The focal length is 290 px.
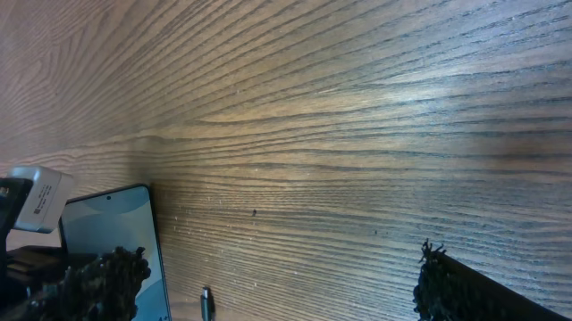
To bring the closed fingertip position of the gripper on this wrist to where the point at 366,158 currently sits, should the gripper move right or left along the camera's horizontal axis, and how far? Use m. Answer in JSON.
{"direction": "right", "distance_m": 0.046}

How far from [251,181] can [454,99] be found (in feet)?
0.442

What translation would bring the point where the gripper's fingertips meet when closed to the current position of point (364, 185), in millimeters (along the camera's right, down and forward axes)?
(46, -20, 69)

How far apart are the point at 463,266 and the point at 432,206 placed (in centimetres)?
7.2

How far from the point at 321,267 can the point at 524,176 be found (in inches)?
4.73

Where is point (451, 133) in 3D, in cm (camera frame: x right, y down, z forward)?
(8.0, -1.2, 13.6)

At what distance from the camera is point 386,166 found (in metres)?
0.155

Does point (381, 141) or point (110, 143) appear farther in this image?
point (110, 143)

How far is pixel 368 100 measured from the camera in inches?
6.10

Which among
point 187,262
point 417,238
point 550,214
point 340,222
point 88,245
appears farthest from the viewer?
point 187,262

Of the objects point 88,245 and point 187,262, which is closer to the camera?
point 88,245

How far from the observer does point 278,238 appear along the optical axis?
0.669ft

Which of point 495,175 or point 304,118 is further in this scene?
point 304,118

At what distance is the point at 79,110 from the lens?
34.1 cm

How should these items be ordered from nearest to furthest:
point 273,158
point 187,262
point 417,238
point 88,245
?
point 417,238, point 273,158, point 88,245, point 187,262

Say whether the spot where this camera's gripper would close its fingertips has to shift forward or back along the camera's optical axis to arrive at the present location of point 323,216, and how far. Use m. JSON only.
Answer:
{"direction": "forward", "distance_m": 0.087}

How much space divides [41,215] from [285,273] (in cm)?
17.1

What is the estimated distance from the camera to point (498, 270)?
0.134 m

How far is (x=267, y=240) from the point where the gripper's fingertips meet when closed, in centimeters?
11.8

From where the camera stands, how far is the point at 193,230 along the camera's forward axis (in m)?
0.256

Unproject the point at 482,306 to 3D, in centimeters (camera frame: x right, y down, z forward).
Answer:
(4.6, 3.4, 6.7)

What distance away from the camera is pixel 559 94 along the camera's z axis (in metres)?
0.114

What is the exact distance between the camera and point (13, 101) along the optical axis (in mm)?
464

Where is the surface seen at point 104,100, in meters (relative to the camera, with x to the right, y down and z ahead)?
(-0.191, -0.063, 0.306)

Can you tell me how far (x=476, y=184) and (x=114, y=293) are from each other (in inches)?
5.89

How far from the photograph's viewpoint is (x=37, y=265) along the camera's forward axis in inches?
7.40

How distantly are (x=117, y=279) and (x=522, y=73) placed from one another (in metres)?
0.166
